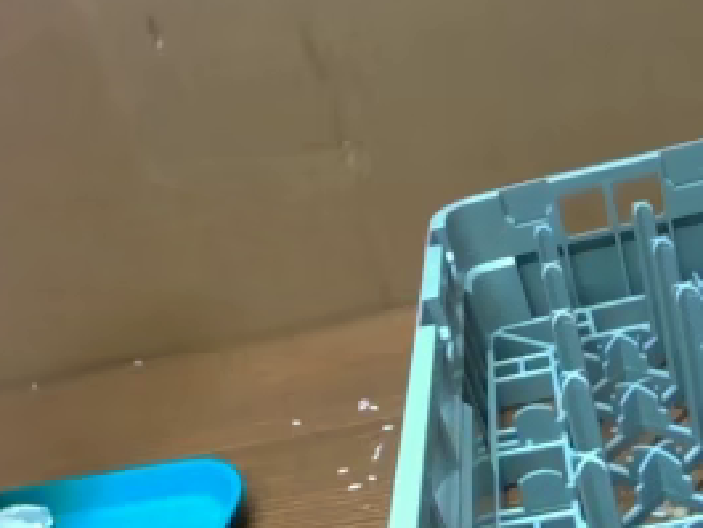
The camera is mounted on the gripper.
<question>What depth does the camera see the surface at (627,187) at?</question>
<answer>49.0 cm</answer>
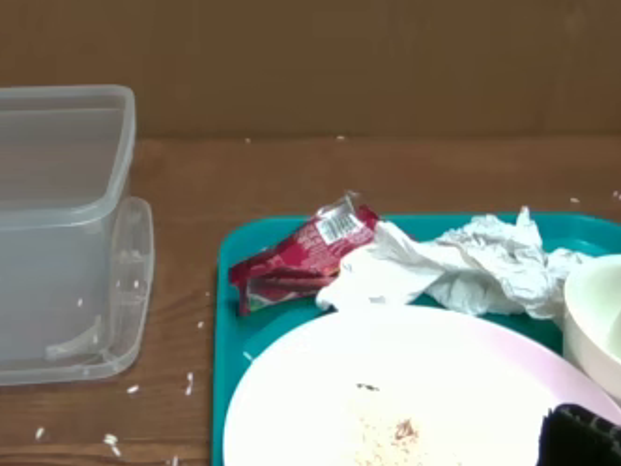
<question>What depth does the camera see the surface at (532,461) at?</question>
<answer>28.8 cm</answer>
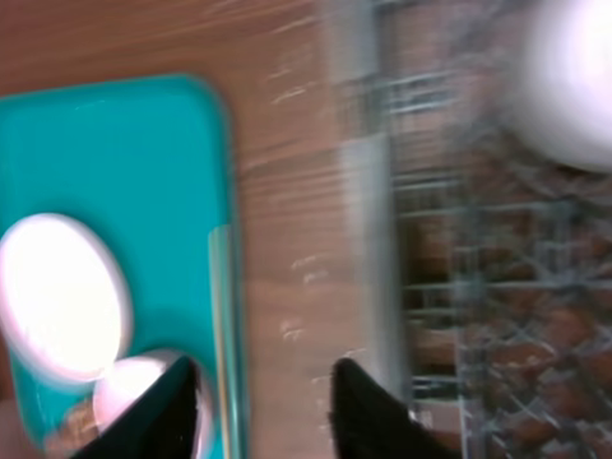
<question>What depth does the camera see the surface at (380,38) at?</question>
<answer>29.4 cm</answer>
